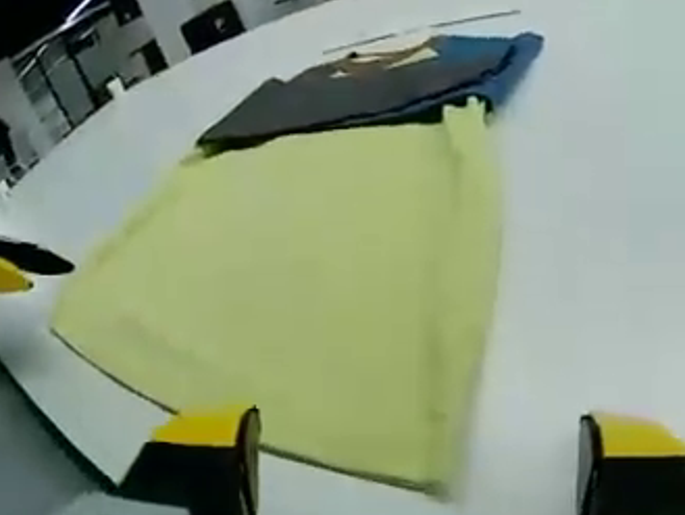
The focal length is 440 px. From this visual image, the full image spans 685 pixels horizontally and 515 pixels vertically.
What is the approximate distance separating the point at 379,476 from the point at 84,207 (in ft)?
1.81

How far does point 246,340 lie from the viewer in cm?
20.7

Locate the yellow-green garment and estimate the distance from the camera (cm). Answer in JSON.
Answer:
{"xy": [327, 280], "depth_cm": 21.5}

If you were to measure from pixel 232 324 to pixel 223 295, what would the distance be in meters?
0.03

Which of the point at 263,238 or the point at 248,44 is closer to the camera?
the point at 263,238

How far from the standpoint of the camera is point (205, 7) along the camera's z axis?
2.61 metres

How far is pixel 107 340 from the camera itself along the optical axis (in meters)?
0.26

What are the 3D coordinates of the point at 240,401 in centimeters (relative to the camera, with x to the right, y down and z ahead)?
(-4.5, 6.2, 18.0)

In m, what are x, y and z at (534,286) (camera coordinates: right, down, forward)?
(0.074, 0.013, 0.161)

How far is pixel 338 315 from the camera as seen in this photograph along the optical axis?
0.19m

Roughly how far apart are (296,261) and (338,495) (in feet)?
0.43

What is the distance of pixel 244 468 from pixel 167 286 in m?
0.21

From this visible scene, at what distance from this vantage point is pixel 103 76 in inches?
198.58

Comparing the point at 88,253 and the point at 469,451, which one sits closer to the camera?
the point at 469,451

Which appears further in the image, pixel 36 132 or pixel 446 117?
pixel 36 132

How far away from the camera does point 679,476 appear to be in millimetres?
61

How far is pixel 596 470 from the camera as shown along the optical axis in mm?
73

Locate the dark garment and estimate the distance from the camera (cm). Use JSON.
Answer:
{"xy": [369, 90], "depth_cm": 37.4}

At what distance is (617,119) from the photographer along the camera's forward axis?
0.21 metres
